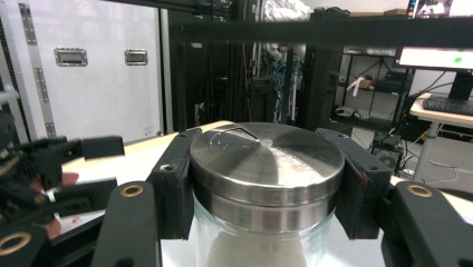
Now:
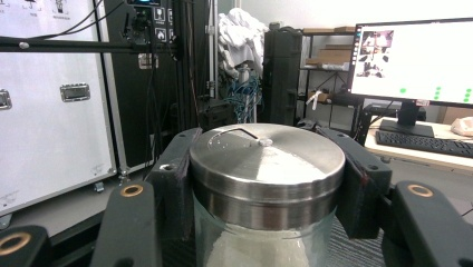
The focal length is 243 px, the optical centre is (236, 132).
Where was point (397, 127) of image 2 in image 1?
[448, 99]
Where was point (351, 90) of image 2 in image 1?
[400, 61]
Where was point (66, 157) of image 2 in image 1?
[124, 115]
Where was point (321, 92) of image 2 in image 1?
[364, 79]
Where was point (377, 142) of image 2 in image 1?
[425, 108]
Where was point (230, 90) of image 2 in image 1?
[272, 69]
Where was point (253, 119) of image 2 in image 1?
[293, 98]
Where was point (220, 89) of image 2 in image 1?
[261, 69]
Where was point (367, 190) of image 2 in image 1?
on the gripper
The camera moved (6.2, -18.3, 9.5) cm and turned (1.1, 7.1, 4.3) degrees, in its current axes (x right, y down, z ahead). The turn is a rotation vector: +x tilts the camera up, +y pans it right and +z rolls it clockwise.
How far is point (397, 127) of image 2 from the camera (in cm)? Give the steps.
In image 1: (448, 99)
Lens distortion: small
Corrected for the turn = (448, 99) rotated by (-1.1, -7.1, -4.3) degrees = (397, 93)
Parallax in y = 93 - 127 = -34 px
Pixels from centre = 93 - 132 = -39 px
Depth = (focal length * move down - pixels from centre * move ahead) / parallax = (243 * (-18.3) - (-39) * 9.5) / (-34) = (-4446.9 - (-370.5)) / (-34) = -4076.4 / (-34) = 119.9 cm
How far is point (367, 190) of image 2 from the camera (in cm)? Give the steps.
In image 1: it moves with the camera, so can't triangulate
Depth by eye ≈ 7.0 cm
